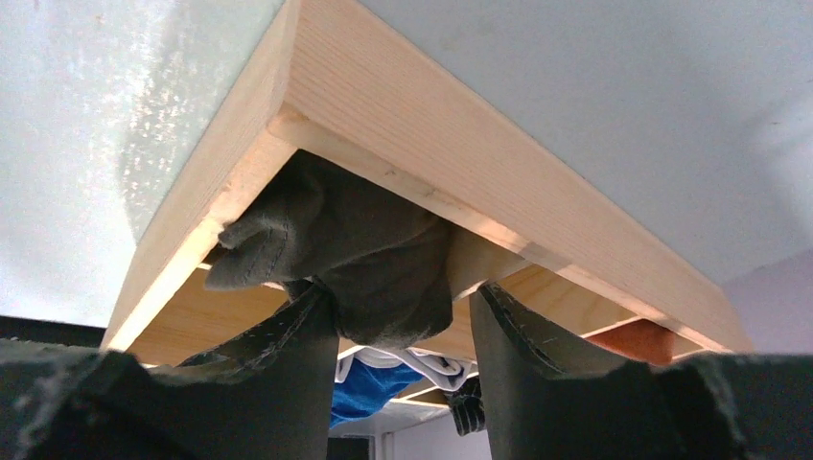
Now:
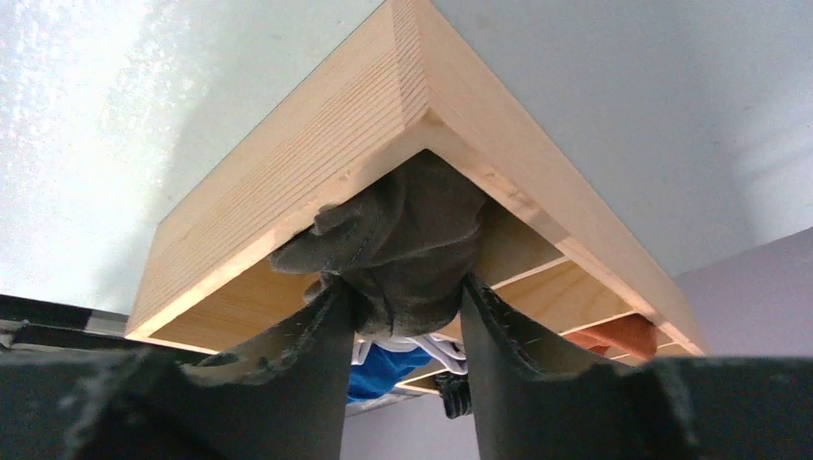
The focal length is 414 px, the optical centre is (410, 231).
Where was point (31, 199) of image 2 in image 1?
[87, 242]
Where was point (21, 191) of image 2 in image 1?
[78, 235]
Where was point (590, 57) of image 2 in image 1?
[621, 51]
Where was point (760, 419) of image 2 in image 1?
on the gripper
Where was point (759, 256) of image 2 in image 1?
out of view
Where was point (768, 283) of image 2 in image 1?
out of view
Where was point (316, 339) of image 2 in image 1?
on the gripper
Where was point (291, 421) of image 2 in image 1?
on the gripper
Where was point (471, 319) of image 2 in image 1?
on the gripper
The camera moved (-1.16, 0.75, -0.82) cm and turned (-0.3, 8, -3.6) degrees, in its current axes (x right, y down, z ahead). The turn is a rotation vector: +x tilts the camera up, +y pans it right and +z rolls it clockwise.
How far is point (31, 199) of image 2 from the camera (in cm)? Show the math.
Same point in image 1: (87, 242)
Lens distortion: small
With the camera's turn undone = (87, 242) rotated by (0.3, -8, 3.6) degrees = (-18, 216)
Parallax in x = -18 - 31 = -49 px
Pixels from centre = -18 - 410 = -428 px
Depth = (focal length · move right - pixels from centre · move ahead) / parallax = (414 · (-1.16) - (-428) · (-0.82)) / (-49) = (-480.24 - 350.96) / (-49) = -831.2 / (-49) = 17.0 cm
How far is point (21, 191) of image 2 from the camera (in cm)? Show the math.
Same point in image 1: (78, 235)
Lens distortion: small
With the camera's turn undone = (78, 235) rotated by (0.3, -8, 3.6) degrees = (-29, 208)
Parallax in x = -29 - 21 = -50 px
Pixels from centre = -29 - 410 = -439 px
Depth = (focal length · move right - pixels from centre · move ahead) / parallax = (414 · (-1.16) - (-439) · (-0.82)) / (-50) = (-480.24 - 359.98) / (-50) = -840.22 / (-50) = 16.8 cm
